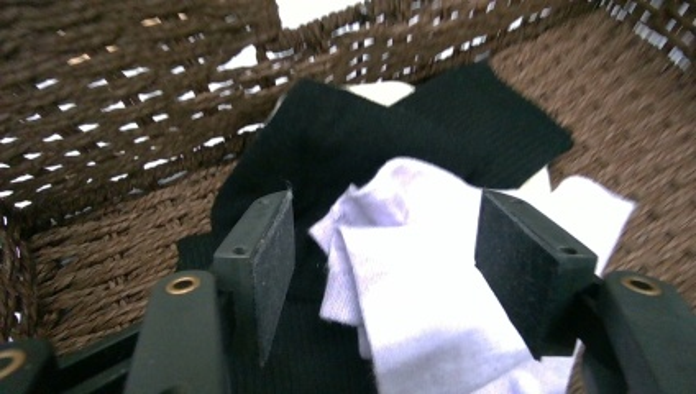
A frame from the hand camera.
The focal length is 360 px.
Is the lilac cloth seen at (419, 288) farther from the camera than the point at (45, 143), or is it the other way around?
The point at (45, 143)
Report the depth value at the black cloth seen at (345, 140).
Approximately 5.1 in
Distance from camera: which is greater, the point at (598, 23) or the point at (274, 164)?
The point at (598, 23)
